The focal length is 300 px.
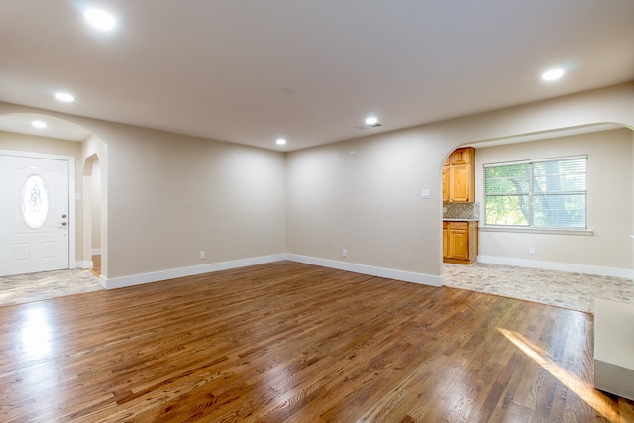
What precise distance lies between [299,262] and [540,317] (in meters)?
4.35

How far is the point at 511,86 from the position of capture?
10.5 feet

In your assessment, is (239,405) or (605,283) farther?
(605,283)

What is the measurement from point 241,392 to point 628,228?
6468mm

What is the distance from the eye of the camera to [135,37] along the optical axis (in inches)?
89.0

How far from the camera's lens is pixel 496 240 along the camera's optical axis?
641 cm

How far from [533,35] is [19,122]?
676 centimetres

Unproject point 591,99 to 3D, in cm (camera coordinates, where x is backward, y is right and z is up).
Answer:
(-326, 297, 121)

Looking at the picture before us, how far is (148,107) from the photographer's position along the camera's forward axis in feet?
12.6

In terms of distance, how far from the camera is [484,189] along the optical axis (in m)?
6.54

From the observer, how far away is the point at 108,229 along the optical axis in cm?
443

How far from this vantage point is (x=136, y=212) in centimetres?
474

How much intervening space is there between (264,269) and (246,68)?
12.6 ft

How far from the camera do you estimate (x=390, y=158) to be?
16.8 feet

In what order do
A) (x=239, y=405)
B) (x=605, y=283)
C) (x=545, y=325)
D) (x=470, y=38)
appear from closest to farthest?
1. (x=239, y=405)
2. (x=470, y=38)
3. (x=545, y=325)
4. (x=605, y=283)

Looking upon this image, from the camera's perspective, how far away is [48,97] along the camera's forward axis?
3.47 metres

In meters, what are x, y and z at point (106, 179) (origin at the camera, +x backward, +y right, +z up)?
(-4.46, -3.11, 0.47)

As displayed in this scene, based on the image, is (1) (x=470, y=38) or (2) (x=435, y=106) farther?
(2) (x=435, y=106)

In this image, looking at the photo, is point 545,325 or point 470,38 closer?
point 470,38

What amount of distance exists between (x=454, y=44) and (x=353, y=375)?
2627mm

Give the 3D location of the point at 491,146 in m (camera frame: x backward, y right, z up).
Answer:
(-6.41, 3.70, 1.39)

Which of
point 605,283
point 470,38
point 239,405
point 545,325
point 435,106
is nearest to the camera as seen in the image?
point 239,405

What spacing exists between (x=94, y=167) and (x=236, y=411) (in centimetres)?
707
